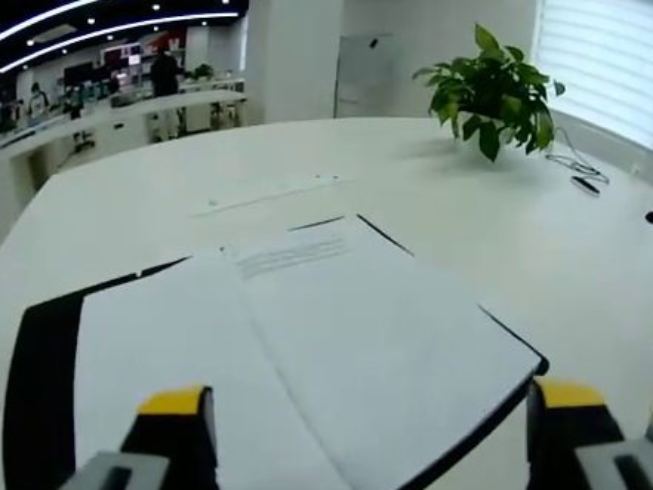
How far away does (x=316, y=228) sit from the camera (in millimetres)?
386

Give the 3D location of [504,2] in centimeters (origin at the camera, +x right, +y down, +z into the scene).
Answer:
(135.3, -201.8, 164.6)

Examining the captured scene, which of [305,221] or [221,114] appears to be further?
[221,114]

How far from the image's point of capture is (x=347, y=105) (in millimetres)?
3509

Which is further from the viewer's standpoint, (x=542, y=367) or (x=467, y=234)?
(x=467, y=234)

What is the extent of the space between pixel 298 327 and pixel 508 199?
495 mm

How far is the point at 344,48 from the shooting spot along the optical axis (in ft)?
10.22

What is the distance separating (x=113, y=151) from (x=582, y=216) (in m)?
2.46

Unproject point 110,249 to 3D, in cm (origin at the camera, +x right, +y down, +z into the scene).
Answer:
(-30.3, 0.6, 35.6)

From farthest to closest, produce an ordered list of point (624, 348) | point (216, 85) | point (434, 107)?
point (216, 85) > point (434, 107) > point (624, 348)

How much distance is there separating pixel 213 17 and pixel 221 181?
6997 millimetres

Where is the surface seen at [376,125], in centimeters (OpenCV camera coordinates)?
(17.5, -43.9, 106.9)

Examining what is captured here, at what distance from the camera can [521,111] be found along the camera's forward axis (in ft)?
1.84

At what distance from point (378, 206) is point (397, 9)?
3.30 m

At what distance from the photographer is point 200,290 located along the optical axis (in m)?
0.29

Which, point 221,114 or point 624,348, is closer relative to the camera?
point 624,348

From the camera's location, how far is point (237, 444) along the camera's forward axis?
163 mm

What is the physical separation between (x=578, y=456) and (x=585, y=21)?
2.63 meters

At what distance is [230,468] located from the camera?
0.15 metres

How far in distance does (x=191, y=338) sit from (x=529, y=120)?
2.885 feet

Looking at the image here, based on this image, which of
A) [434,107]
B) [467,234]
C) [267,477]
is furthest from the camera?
[434,107]

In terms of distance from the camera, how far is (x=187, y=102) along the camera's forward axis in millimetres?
2032

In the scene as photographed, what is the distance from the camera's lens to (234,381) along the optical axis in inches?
8.07
